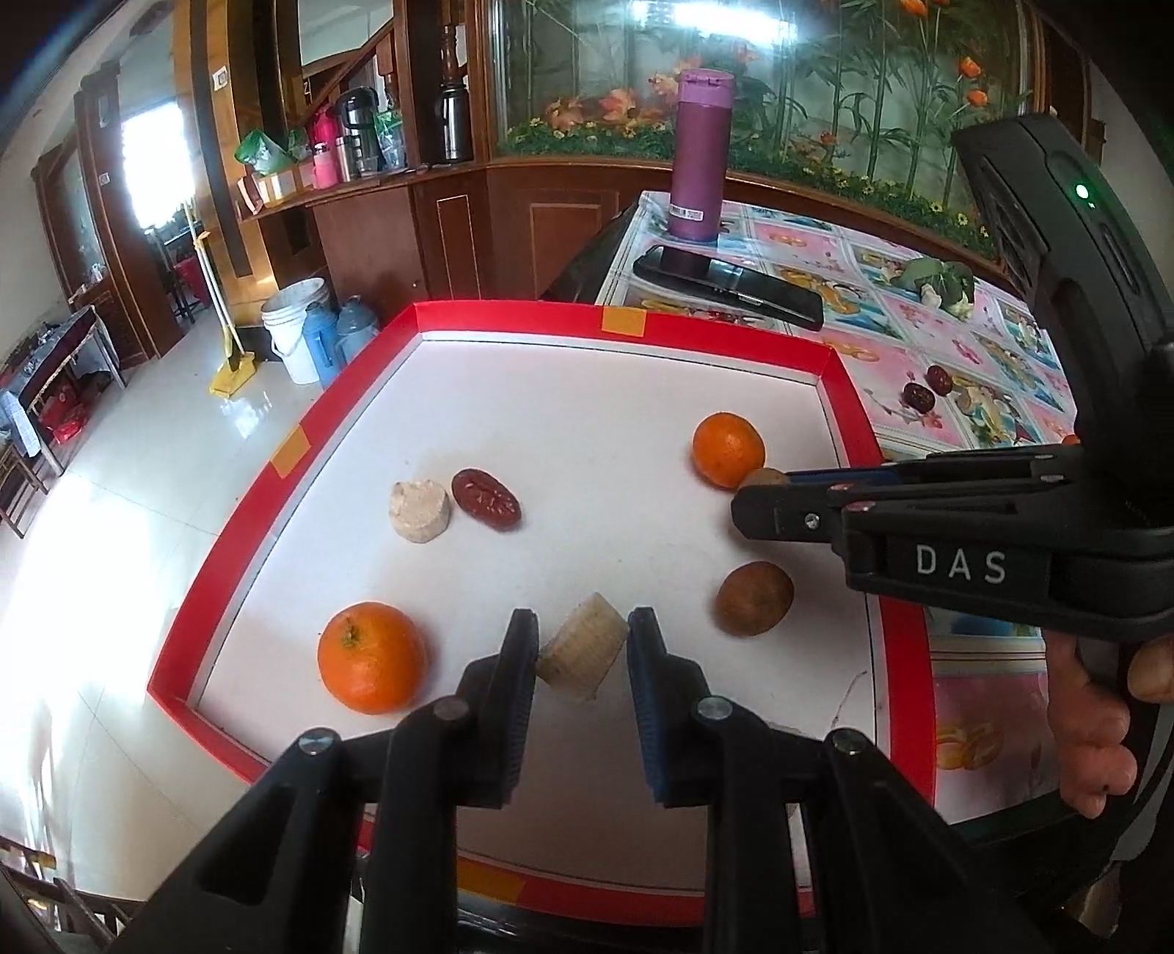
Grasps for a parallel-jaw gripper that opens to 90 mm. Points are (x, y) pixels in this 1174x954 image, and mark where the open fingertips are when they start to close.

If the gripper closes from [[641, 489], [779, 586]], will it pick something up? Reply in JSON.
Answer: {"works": false, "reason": "finger_hits_object"}

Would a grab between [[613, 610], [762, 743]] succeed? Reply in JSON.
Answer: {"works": false, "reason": "misses"}

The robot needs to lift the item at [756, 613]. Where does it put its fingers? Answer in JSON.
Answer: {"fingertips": [[693, 575], [797, 647]]}

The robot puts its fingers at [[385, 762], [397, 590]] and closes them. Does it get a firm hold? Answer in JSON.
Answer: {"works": true}

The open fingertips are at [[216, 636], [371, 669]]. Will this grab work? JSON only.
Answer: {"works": false, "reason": "finger_hits_object"}

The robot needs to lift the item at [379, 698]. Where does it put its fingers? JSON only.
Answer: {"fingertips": [[333, 735], [439, 608]]}

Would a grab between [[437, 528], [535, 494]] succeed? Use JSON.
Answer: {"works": false, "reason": "finger_hits_object"}

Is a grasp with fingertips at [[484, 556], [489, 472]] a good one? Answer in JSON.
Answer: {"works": true}

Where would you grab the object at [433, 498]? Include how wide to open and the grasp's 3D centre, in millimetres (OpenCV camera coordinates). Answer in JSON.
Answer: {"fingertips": [[401, 575], [500, 467]], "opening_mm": 63, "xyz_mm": [-49, 4, 172]}

